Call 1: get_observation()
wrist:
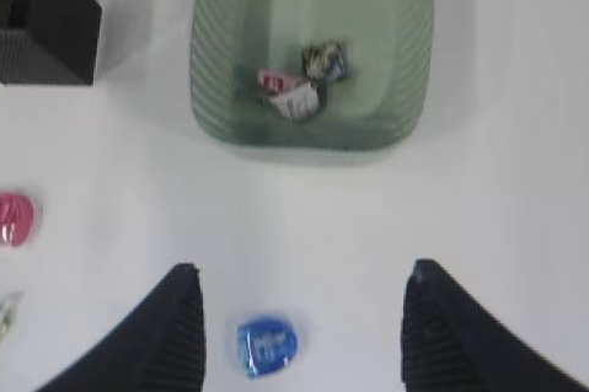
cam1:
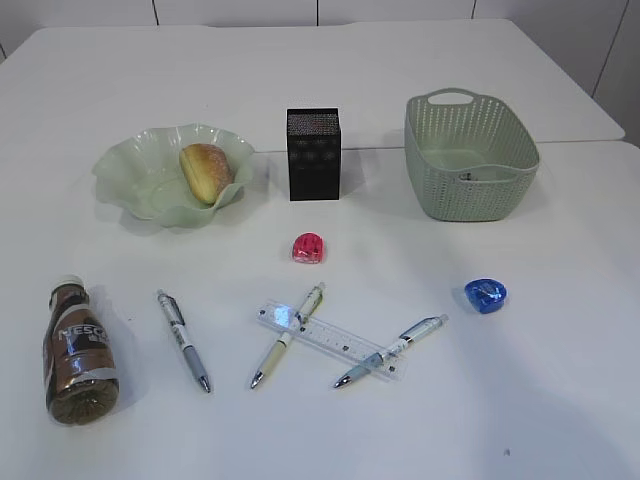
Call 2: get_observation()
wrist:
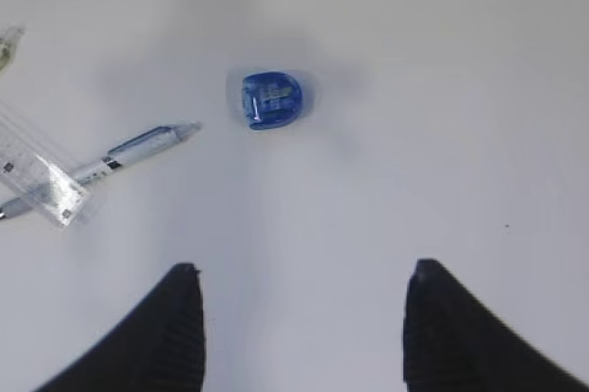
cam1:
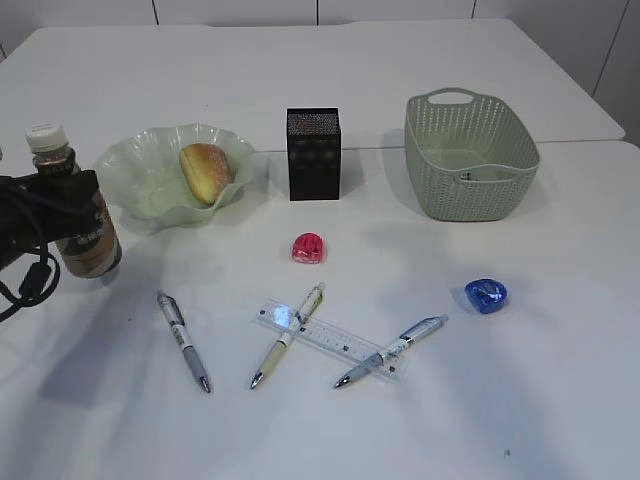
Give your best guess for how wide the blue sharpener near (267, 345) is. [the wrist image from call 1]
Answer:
Around 42 millimeters
